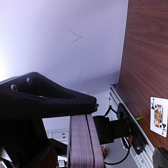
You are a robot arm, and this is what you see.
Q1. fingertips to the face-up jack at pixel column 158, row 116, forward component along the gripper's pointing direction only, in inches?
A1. around 6.4 in

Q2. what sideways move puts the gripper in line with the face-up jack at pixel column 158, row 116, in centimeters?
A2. right 12.9 cm

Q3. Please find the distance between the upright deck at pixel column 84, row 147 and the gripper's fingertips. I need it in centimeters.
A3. around 4.7 cm

